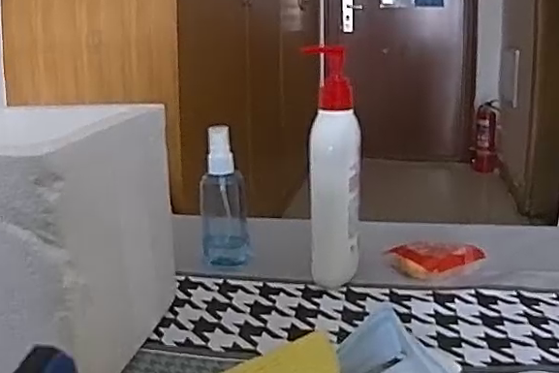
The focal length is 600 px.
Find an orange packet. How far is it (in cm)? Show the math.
Position in the image: (433, 258)
Edge pixels: (390, 261), (481, 261)
Span in the image = 481 - 390 = 91 px
Actual span ≈ 8.1 cm
Distance from the camera = focal length × actual span / span in the image = 600 × 8.1 / 91 = 53.4 cm
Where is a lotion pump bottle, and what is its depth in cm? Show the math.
Position in the image: (336, 190)
Edge pixels: (332, 44), (337, 287)
Span in the image = √((337 - 332)² + (287 - 44)²) = 243 px
Actual span ≈ 20.3 cm
Distance from the camera = focal length × actual span / span in the image = 600 × 20.3 / 243 = 50.1 cm
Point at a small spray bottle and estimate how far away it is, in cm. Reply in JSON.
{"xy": [223, 210], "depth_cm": 52.9}
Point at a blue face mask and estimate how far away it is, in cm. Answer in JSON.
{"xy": [407, 368], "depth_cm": 33.5}
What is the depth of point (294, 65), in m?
3.070
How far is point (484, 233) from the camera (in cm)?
61.5
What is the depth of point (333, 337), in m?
0.423
